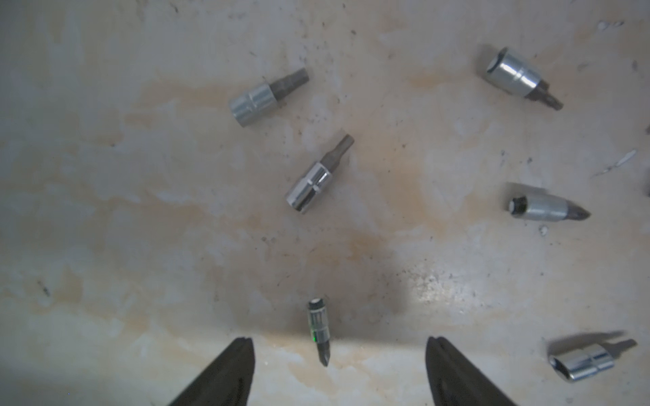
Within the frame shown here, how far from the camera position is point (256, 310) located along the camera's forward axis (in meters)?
0.113

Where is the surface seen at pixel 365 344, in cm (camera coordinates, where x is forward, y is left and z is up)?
(11.4, -1.7, -6.2)

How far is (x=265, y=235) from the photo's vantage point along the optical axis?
0.107m

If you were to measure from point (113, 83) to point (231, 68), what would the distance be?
0.052 metres

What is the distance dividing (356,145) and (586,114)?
95mm

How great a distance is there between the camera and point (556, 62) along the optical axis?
0.091m

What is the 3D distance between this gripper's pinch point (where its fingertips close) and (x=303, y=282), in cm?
2.7

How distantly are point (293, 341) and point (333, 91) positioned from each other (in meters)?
0.113

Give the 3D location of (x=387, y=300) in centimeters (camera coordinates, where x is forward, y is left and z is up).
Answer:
(11.0, -2.8, -4.1)

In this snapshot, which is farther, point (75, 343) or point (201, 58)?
point (75, 343)

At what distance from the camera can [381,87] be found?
95 mm

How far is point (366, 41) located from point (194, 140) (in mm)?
83

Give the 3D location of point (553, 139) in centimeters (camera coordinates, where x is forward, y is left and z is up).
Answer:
(9.6, -9.4, 2.9)

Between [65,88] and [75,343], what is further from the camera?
[75,343]

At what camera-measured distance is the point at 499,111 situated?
9.5cm

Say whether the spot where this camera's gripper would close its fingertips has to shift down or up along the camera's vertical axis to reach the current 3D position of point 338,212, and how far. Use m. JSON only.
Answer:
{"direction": "up", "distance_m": 0.050}

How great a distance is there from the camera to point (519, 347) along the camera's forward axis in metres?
0.111

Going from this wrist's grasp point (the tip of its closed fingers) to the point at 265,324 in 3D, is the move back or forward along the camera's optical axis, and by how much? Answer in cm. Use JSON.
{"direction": "forward", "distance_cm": 1.9}

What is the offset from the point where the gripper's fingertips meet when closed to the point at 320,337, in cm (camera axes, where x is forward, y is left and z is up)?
(1.3, 0.5, -0.6)

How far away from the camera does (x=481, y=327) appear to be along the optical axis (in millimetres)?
110

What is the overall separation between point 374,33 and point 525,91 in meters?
0.063

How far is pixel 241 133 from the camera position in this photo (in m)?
0.099

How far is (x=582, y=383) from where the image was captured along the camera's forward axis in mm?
113

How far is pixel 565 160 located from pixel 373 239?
3.45 inches
